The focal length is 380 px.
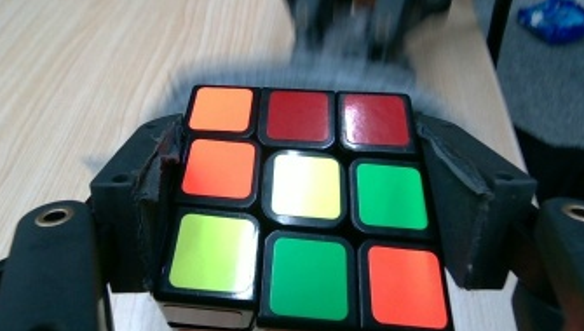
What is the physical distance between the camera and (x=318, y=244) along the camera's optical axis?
0.086 meters

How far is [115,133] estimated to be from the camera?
267mm

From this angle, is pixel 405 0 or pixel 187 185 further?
pixel 405 0

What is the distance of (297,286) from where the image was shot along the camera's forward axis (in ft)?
0.267

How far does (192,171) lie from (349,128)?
4.3 centimetres

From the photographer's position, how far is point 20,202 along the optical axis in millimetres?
241

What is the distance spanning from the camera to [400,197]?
0.305 ft

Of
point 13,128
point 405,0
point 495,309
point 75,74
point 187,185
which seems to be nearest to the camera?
point 187,185

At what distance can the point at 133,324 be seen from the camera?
0.619ft

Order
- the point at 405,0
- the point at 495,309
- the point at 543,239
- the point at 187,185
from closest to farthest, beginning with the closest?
the point at 543,239 < the point at 187,185 < the point at 405,0 < the point at 495,309

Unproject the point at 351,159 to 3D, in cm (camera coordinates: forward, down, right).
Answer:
(9.9, -0.2, 1.5)

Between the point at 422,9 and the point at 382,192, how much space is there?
0.091 m

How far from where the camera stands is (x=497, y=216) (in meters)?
0.077

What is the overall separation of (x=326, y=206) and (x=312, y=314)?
0.081 ft

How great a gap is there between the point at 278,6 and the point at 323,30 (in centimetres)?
19.2

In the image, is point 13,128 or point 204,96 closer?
point 204,96

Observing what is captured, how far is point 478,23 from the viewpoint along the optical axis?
0.289 metres

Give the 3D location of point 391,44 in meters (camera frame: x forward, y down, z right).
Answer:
(0.152, -0.048, 0.039)

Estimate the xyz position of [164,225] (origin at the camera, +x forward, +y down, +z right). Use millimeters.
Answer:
(85, 14, -29)

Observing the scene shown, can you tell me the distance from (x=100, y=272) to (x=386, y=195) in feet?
0.209

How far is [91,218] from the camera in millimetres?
70

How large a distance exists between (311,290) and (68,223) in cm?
4.9
